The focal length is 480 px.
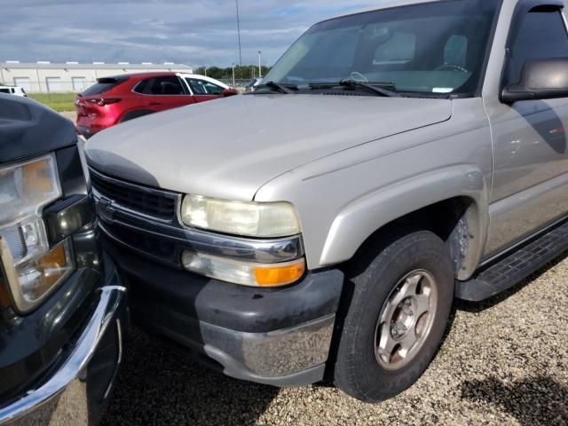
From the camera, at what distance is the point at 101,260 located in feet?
5.95

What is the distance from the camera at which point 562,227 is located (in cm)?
366

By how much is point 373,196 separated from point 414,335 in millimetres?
912

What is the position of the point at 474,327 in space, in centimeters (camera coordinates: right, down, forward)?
(118, 71, 299)

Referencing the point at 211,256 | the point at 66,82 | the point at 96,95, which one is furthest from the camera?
the point at 66,82

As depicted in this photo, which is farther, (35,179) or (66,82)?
(66,82)

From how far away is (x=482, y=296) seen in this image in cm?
267

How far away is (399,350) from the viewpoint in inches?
94.7

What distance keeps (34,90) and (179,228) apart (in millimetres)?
68608

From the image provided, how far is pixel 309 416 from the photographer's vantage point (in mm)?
2285

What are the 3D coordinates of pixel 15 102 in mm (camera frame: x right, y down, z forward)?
(-842, -347, 1519)

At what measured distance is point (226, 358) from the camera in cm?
190

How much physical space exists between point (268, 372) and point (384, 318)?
2.08 feet

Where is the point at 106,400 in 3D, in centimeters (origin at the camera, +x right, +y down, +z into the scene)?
(-60, 63, 164)

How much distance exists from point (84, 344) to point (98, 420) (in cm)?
31

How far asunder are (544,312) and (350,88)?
192 cm

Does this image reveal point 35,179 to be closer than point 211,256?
Yes

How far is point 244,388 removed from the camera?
99.3 inches

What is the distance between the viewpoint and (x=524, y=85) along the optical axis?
8.34ft

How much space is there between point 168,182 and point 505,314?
2374 mm

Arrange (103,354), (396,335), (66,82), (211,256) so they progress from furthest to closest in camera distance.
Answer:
(66,82)
(396,335)
(211,256)
(103,354)

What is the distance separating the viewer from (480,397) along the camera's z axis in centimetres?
238

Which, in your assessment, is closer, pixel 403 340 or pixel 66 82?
pixel 403 340
